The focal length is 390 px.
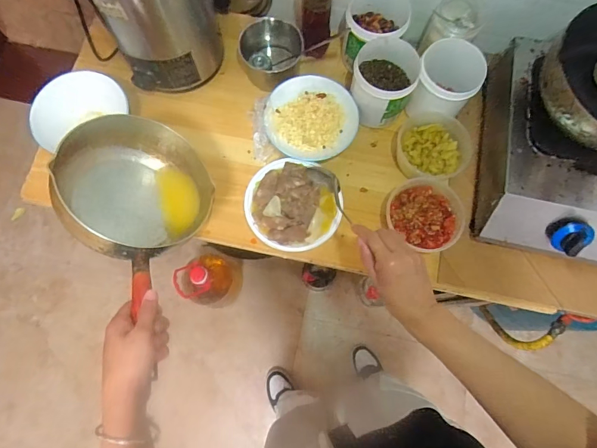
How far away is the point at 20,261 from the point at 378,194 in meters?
1.353

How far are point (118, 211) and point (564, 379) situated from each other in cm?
152.3

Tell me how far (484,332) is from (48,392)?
152.5cm

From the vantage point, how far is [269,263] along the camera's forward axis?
1386 mm

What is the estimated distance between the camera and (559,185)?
24.49 inches

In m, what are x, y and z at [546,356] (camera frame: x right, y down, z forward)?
(0.865, 0.462, 1.359)

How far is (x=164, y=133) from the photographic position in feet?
1.920

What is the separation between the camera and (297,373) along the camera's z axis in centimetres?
135.6

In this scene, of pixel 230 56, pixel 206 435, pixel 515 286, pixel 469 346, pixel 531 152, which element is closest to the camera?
pixel 469 346

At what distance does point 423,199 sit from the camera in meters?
0.689

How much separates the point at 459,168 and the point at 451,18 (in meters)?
0.277

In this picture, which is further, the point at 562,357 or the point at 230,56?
the point at 562,357

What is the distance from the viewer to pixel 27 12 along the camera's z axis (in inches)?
59.16

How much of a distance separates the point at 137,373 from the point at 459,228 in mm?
532

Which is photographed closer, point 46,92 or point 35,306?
point 46,92

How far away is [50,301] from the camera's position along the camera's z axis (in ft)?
4.492

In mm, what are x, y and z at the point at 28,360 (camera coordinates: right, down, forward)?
(-909, 459, 1315)

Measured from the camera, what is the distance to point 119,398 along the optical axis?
1.232 ft

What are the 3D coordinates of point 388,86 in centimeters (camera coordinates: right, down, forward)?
(16.7, -25.6, 72.7)

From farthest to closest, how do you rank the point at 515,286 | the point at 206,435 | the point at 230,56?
the point at 206,435
the point at 230,56
the point at 515,286

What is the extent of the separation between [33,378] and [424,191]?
138.6 centimetres

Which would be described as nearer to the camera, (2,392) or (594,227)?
(594,227)

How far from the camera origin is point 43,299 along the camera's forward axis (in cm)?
136.8
